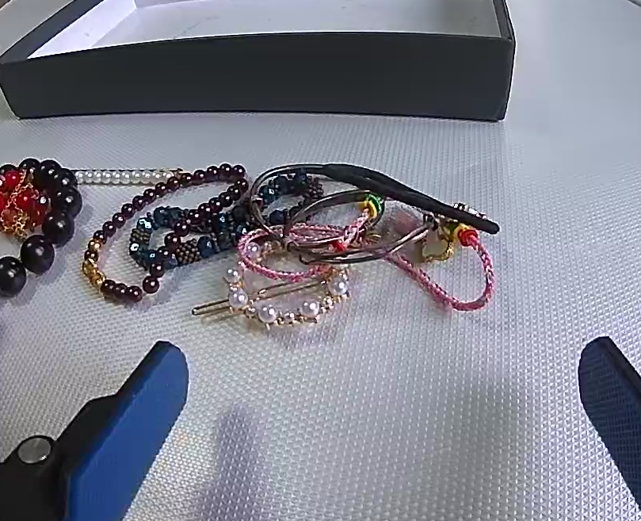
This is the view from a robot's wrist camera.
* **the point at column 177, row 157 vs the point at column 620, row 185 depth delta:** 4.3 cm
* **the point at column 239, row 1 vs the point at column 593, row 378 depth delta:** 22.9 cm
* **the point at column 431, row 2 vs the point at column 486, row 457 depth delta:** 17.8 cm
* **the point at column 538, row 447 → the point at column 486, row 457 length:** 1.4 cm
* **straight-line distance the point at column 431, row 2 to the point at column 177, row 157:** 20.6 cm
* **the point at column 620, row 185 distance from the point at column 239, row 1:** 29.3 cm
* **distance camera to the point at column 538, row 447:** 11.2 cm
